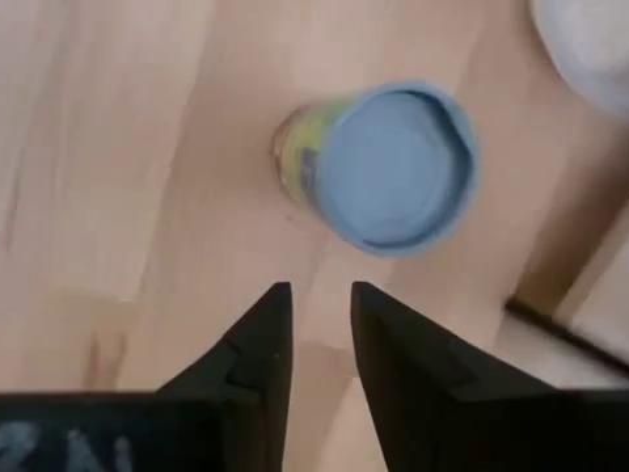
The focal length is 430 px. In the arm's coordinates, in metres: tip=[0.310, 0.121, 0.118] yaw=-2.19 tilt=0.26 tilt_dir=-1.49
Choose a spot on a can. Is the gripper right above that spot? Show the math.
Can: pixel (374, 151)
Where the gripper would land: (251, 225)
Error right in the picture ≈ 0.035 m
Error up in the picture ≈ 0.039 m
Picture right, in the arm's axes = (cos(yaw), sin(yaw)) = (cos(-2.19), sin(-2.19)) = (-0.580, -0.814)
Picture up, in the arm's axes = (-sin(yaw), cos(yaw)) = (0.814, -0.580)
Move = error right × picture right + error up × picture up = 0.035 × (-0.580, -0.814) + 0.039 × (0.814, -0.580) = (0.011, -0.051) m
Target = tip + move = (0.310, 0.121) + (0.011, -0.051) = (0.321, 0.070) m
Distance to move = √(0.011² + (-0.051)²) = 0.052 m
Lined up (within 0.02 m)? 0.052 ≥ 0.02, so no
